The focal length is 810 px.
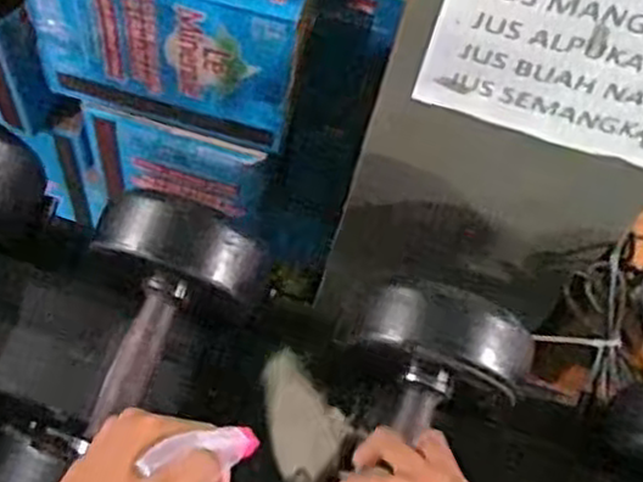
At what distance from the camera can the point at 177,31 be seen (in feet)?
3.129

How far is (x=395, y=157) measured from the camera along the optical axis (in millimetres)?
779

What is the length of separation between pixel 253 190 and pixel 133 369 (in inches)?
23.66

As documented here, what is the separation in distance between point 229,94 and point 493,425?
56.4 cm

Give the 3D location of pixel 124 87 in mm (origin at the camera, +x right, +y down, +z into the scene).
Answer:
(-261, -204, 1055)

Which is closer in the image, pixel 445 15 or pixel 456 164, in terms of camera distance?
pixel 445 15

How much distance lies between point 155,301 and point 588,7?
14.52 inches

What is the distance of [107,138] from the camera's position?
117.3cm

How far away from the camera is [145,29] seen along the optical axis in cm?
96.4

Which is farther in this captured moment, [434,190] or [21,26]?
[21,26]

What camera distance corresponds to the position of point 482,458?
2.184 ft

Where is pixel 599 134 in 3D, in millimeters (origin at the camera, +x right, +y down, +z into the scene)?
(218, -84, 659)

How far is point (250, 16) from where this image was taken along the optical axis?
3.043 ft

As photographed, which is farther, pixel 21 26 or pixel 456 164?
pixel 21 26

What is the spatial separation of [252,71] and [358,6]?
14.8cm

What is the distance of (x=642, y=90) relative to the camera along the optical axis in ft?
2.003

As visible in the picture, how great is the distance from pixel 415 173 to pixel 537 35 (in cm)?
23.2

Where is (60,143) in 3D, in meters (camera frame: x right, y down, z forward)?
(-0.427, -0.160, 1.289)

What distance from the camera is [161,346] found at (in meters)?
0.613

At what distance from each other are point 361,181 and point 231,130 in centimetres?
36.1

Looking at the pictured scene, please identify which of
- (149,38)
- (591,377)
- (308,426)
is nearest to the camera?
(308,426)

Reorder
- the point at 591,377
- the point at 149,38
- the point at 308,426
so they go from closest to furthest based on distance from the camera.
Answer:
1. the point at 308,426
2. the point at 591,377
3. the point at 149,38

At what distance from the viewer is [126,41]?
991mm
